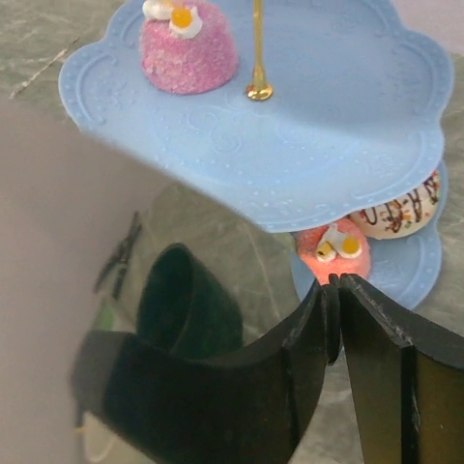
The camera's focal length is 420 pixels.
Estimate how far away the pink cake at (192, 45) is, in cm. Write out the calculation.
Actual size: about 4.9 cm
Endpoints: (142, 62), (230, 34)
Apparent size = sqrt((230 - 142)^2 + (62 - 34)^2) = 92 px
Distance = focal length * actual size / apparent size = 420 * 4.9 / 92 = 22.4 cm
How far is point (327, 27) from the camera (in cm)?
25.5
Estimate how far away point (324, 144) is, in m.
0.214
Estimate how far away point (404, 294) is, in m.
0.262
